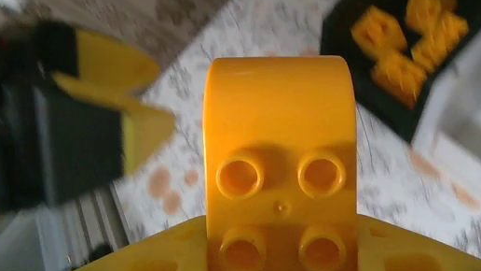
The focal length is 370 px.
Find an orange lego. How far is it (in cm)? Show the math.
Position in the image: (377, 34)
Endpoints: (366, 10), (385, 52)
Apparent size = √((385 - 366)² + (52 - 10)²) = 46 px
Real size ≈ 4.5 cm
Distance = focal length · real size / apparent size = 370 · 4.5 / 46 = 36.2 cm
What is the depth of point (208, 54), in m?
0.52
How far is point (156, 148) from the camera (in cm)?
19.0
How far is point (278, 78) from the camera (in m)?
0.08
